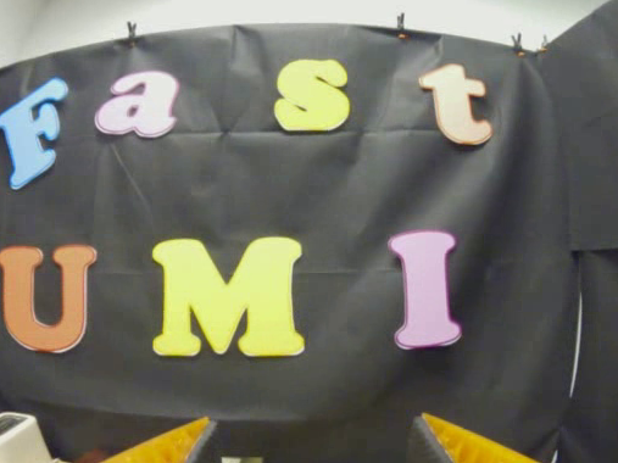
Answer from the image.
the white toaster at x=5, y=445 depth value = 49.0 centimetres
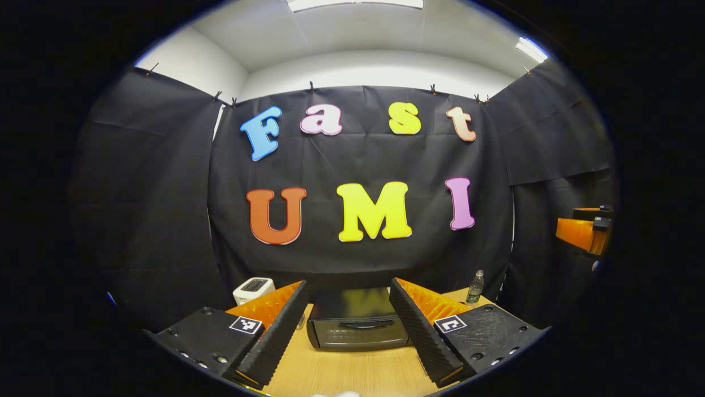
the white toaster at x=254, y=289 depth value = 49.7 centimetres
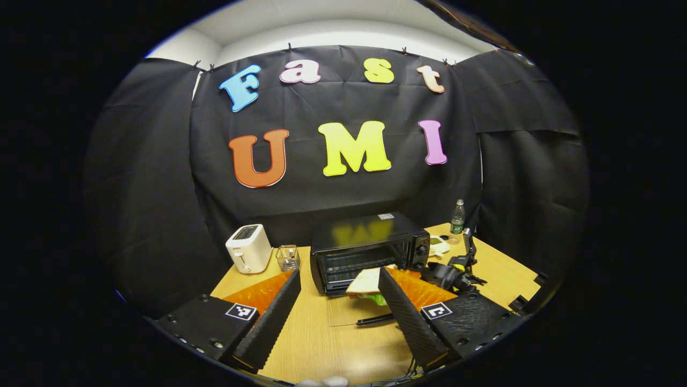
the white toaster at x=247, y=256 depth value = 48.7 centimetres
